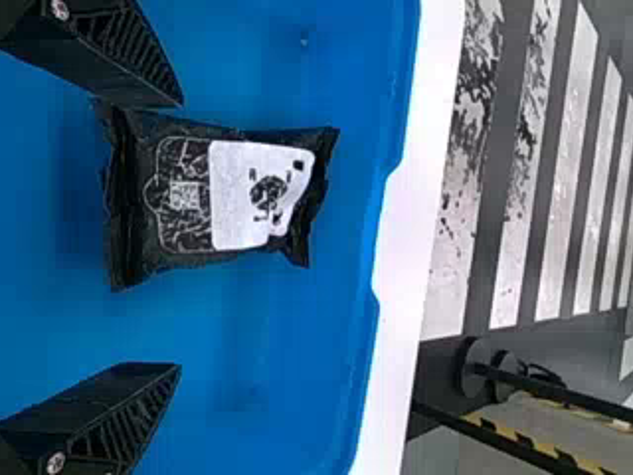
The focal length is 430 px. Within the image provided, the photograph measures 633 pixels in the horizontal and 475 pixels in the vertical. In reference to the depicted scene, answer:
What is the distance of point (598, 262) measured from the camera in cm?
398.7

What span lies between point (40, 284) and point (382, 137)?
20.0 centimetres

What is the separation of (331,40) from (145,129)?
14.6cm

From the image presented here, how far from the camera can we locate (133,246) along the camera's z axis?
0.22 meters

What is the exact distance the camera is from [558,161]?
9.436ft

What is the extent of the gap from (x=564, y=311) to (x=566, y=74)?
183.9 centimetres

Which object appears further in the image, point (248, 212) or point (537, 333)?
point (537, 333)

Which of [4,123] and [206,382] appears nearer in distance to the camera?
[4,123]

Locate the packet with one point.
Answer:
[218, 198]

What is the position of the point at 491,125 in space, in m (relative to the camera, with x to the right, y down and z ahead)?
(0.892, -0.570, 2.123)

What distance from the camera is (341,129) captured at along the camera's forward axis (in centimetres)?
27.8

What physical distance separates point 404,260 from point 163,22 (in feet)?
0.92

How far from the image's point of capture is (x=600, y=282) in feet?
13.49

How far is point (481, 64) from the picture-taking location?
77.94 inches

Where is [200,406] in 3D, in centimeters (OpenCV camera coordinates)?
(-7.4, 10.9, 27.9)

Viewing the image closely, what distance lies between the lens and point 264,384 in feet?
0.98

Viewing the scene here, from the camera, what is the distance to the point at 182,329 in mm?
268
